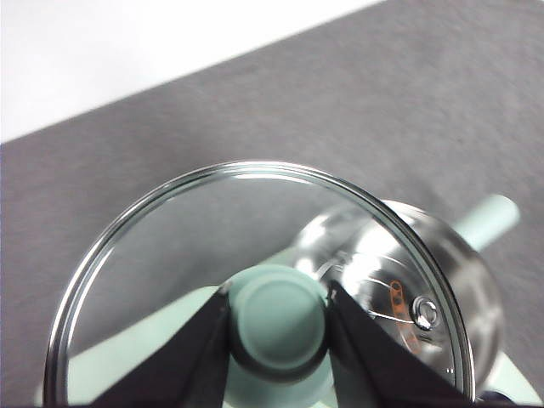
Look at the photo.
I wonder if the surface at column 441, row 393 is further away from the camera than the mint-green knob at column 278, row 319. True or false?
False
